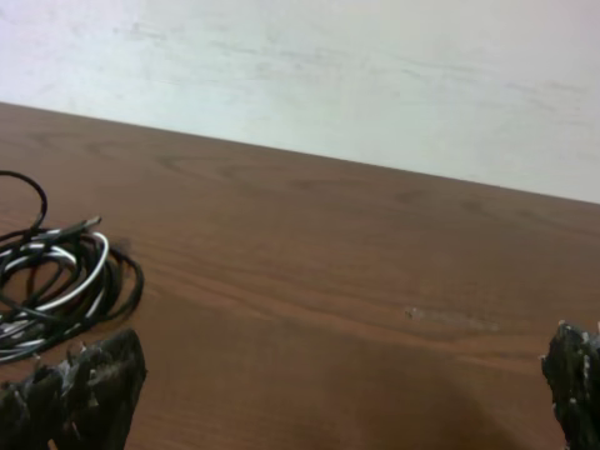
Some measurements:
<question>How far away from the viewer does the spot at pixel 439,24 sit, in centimetres? No need to be exact. Answer in a sentence.</question>
<answer>The spot at pixel 439,24 sits about 50 cm away.</answer>
<question>Say the depth of the spot at pixel 414,244. Answer in centimetres. No need to be exact. Tell me briefly.</question>
<answer>Depth: 44 cm.</answer>
<question>The spot at pixel 456,360 or the spot at pixel 571,205: which one is farther away from the camera? Answer in a sentence.</question>
<answer>That's the spot at pixel 571,205.</answer>
<question>distance from camera to the spot at pixel 238,413, in centimetres? No need to be exact. Answer in a sentence.</question>
<answer>I'd estimate 26 cm.</answer>
<question>Please compute the straight-line distance between the spot at pixel 456,360 and the spot at pixel 414,244. Answer in centimetres. No need to be exact. Answer in a sentence.</question>
<answer>It's about 16 cm.</answer>
<question>Could you estimate how far the spot at pixel 59,280 is from the camera, in centimetres? No need to be exact. Answer in a sentence.</question>
<answer>The depth is 36 cm.</answer>
<question>From the camera, how far is the spot at pixel 433,53, in centimetres? No need to be exact. Answer in a sentence.</question>
<answer>The camera is 51 cm from the spot at pixel 433,53.</answer>
